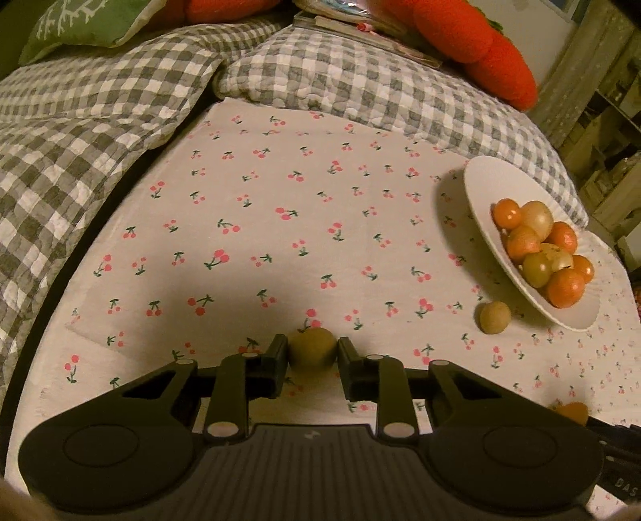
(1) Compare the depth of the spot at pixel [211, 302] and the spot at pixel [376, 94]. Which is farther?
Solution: the spot at pixel [376, 94]
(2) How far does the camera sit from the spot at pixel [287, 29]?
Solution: about 35.7 cm
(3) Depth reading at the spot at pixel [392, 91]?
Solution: about 29.8 cm
